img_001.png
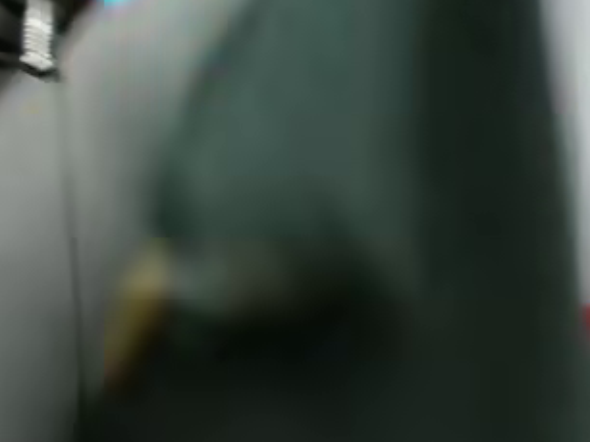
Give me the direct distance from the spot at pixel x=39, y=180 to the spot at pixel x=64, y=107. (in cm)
Approx. 4.9 cm
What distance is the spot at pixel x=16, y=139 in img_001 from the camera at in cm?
Approx. 74.7 cm
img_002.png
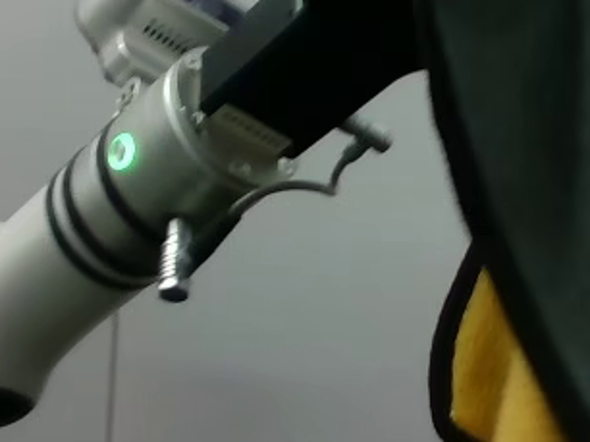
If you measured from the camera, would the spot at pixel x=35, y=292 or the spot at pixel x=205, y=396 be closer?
The spot at pixel x=35, y=292
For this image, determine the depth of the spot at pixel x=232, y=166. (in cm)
Approx. 37.4 cm
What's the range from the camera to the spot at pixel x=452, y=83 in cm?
Approx. 27.0 cm
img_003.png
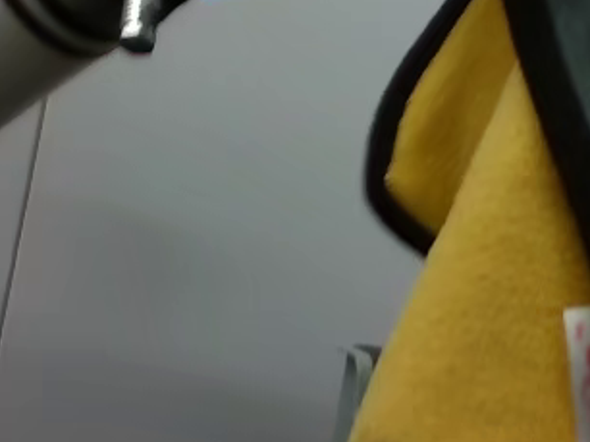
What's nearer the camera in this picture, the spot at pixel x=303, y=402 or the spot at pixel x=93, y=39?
The spot at pixel x=93, y=39
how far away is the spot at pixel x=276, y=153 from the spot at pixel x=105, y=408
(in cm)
Approx. 19.2 cm
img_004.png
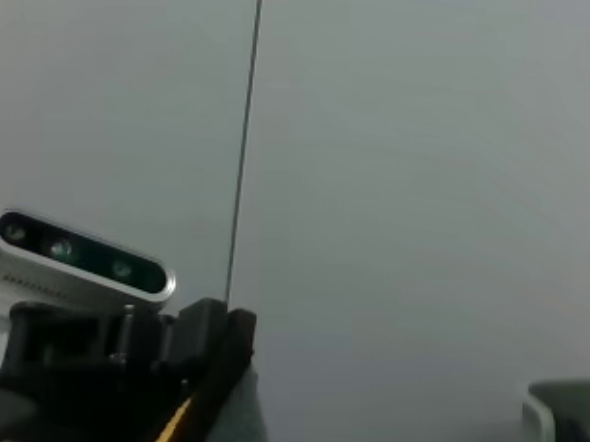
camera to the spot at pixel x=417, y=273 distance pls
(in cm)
Approx. 88.2 cm
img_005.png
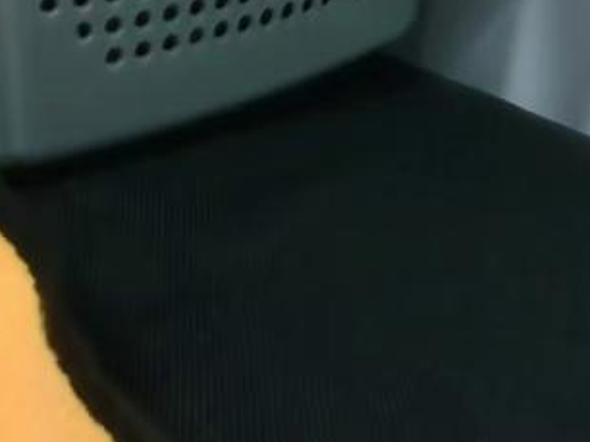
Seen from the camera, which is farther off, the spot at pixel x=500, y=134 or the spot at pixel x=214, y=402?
The spot at pixel x=500, y=134
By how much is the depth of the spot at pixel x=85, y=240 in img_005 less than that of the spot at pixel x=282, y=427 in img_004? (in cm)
53.0 cm
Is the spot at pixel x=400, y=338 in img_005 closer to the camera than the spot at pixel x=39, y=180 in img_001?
Yes
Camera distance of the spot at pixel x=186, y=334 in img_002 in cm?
Approx. 76.6 cm
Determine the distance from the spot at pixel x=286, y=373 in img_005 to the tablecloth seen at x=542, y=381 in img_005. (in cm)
Approx. 6.5 cm
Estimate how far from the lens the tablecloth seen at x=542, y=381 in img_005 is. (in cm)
Approx. 29.3 cm
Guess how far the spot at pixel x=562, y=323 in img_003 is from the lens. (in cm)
Approx. 20.1 cm
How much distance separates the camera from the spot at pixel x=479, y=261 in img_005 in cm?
Approx. 34.2 cm
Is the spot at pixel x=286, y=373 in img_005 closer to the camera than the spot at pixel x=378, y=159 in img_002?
Yes
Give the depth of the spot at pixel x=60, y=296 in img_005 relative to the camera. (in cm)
Approx. 30.3 cm
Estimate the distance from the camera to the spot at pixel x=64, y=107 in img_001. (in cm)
Approx. 75.6 cm
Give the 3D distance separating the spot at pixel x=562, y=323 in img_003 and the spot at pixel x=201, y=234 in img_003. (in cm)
Approx. 54.9 cm
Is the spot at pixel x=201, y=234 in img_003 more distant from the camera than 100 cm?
No
